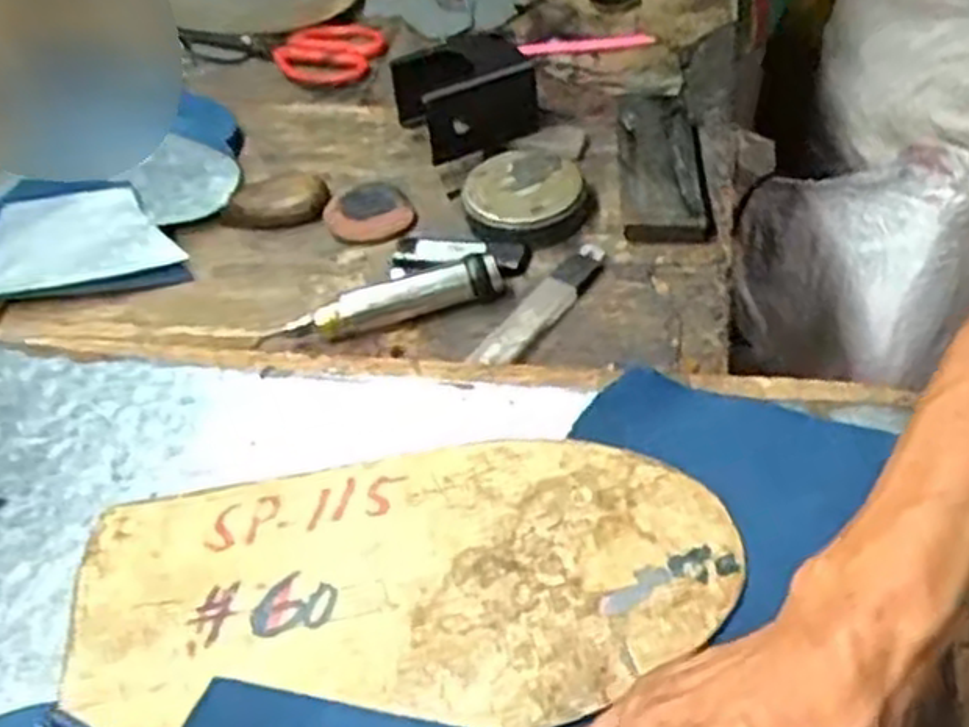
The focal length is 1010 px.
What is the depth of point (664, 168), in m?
0.673
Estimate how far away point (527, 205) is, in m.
0.632
